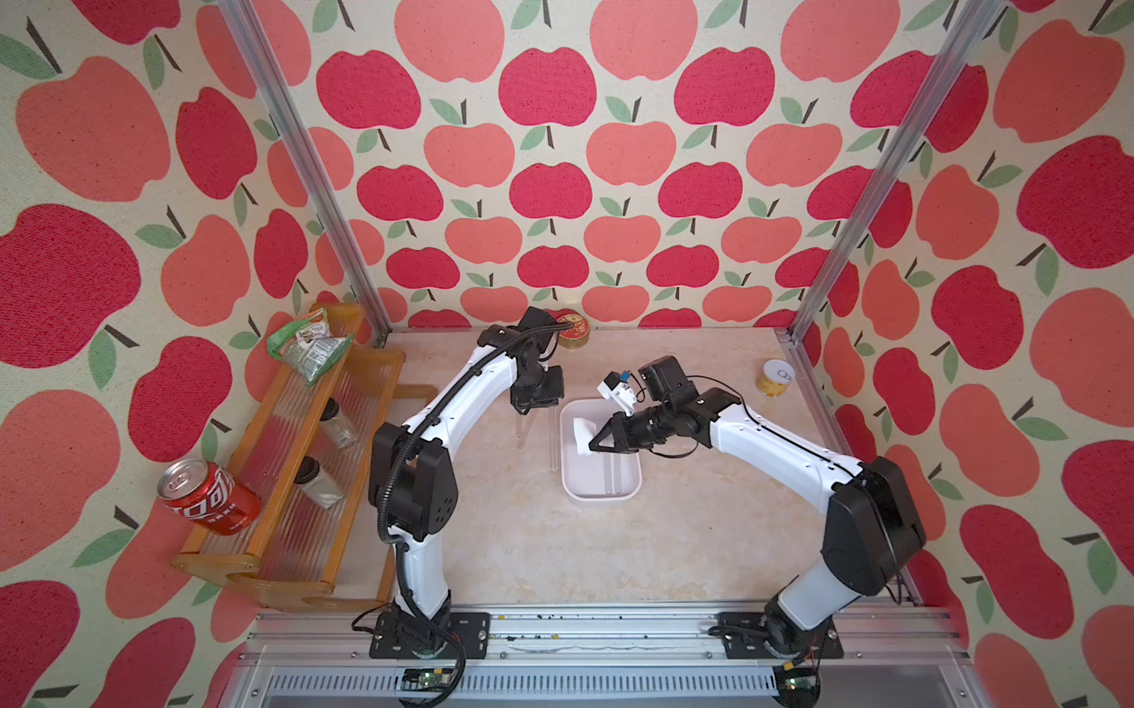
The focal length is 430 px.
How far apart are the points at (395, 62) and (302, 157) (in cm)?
26.8
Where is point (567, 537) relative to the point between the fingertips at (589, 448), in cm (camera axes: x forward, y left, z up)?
6.3, 4.1, -19.2
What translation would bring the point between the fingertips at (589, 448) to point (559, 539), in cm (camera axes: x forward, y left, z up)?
6.0, 5.7, -19.4
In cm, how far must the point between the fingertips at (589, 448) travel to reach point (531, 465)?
21.2
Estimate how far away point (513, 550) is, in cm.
84.8
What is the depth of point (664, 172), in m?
0.946
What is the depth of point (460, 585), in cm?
81.5
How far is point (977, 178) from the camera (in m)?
0.717
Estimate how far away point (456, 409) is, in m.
0.540
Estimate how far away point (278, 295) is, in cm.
82.1
